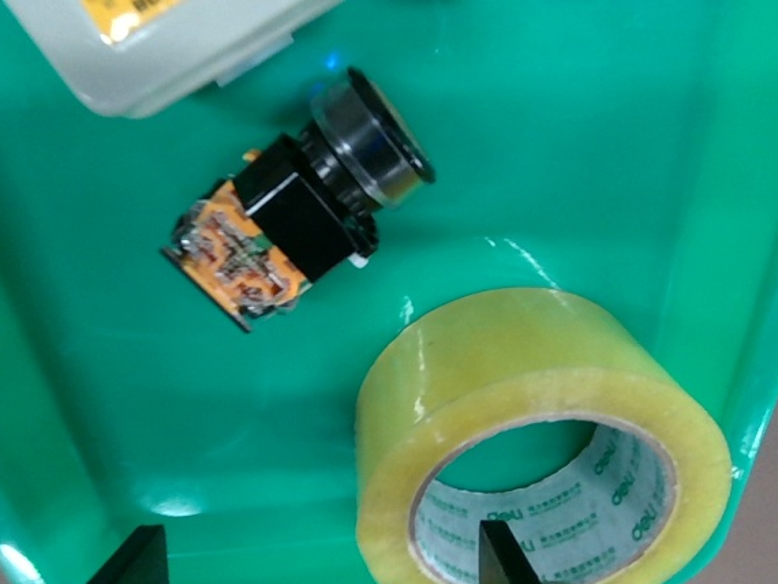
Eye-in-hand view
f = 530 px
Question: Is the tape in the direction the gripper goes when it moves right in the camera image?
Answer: yes

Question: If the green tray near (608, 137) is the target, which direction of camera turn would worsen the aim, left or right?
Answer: left

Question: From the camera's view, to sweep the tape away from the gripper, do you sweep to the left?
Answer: no

